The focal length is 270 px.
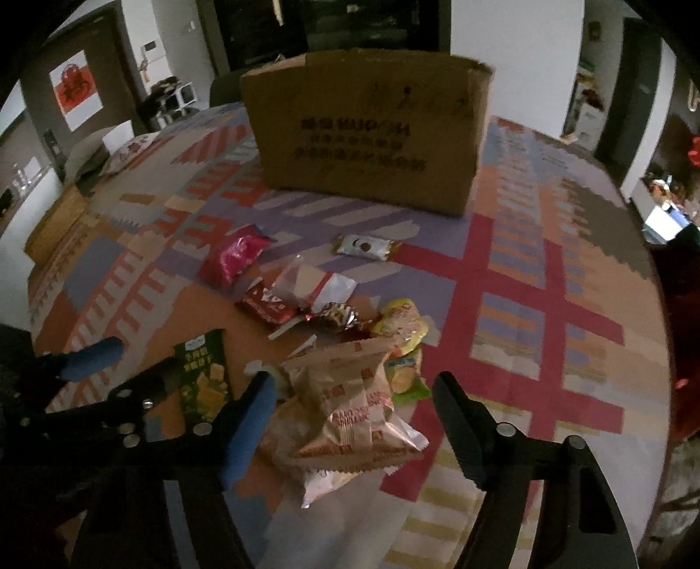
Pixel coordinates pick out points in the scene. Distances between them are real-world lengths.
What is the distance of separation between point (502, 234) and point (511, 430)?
0.229m

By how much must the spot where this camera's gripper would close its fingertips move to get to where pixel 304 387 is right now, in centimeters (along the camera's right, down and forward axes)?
(-2.9, 1.2, 1.7)

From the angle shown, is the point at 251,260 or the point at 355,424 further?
the point at 251,260

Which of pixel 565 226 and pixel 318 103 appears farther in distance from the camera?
pixel 565 226

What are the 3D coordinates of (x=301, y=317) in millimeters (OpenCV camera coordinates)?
(-39, 12, 196)

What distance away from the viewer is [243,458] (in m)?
0.071

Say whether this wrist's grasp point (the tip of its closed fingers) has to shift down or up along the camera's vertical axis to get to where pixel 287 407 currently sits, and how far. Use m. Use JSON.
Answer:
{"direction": "down", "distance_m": 0.034}

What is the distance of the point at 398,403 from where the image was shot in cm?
16.9

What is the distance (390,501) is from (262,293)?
17.6cm

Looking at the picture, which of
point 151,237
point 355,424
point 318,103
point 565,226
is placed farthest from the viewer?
point 151,237

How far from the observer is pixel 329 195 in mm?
289

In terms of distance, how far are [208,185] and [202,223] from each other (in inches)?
3.91

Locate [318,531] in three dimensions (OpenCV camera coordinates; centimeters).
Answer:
(-2.3, 14.8, 12.5)

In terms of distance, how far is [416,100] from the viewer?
0.161 meters

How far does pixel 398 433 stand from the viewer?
11.9 cm

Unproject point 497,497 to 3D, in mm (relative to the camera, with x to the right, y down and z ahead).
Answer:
(35, 49, 46)

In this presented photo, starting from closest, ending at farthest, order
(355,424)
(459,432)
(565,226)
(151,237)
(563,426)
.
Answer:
(459,432), (355,424), (563,426), (565,226), (151,237)

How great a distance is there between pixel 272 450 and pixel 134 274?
0.939 feet

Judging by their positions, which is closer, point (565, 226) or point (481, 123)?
point (481, 123)

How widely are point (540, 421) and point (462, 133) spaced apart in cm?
22.7

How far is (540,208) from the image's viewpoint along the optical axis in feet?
0.861

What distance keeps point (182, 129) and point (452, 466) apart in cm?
101.4

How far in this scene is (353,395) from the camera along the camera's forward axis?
0.124 m

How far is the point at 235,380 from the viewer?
0.184 meters

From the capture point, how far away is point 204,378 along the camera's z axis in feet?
0.576

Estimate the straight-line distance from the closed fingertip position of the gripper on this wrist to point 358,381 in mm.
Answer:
4

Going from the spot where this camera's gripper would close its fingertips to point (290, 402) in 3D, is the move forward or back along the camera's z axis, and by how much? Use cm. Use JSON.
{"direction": "forward", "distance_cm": 4.0}
